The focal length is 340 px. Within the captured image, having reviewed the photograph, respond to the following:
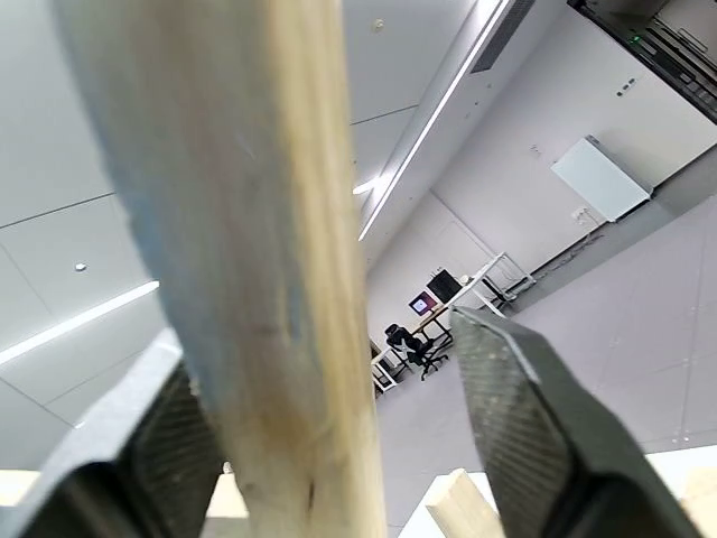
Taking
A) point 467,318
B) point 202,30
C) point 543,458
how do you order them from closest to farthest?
point 202,30 < point 543,458 < point 467,318

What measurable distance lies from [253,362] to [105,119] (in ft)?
0.13

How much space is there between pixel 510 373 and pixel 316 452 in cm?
4.0

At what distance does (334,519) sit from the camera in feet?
0.22

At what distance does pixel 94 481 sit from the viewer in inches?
2.12

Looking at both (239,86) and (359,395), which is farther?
(359,395)

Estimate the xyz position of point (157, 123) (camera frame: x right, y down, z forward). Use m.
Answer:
(-0.025, -0.021, 0.043)

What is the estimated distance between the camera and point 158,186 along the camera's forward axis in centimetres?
4.6

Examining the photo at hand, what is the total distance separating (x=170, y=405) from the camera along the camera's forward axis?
0.06 m

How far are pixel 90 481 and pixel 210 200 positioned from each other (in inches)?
1.91

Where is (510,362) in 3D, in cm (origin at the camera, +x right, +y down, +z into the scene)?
(3.0, 1.5, 6.8)

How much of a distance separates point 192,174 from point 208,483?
0.209 feet

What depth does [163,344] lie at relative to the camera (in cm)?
6.8

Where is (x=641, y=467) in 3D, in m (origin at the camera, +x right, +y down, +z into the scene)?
(0.045, 0.028, 0.053)

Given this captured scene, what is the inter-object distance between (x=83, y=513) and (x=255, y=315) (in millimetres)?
41

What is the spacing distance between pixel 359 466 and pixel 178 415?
0.04 metres

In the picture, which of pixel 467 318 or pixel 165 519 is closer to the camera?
pixel 165 519

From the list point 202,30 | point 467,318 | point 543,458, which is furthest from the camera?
point 467,318

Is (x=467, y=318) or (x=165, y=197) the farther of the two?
(x=467, y=318)

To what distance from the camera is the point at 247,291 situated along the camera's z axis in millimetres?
52

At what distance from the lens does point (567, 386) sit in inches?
2.40

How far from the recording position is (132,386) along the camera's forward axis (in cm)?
6.2

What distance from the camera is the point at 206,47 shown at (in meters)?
0.04
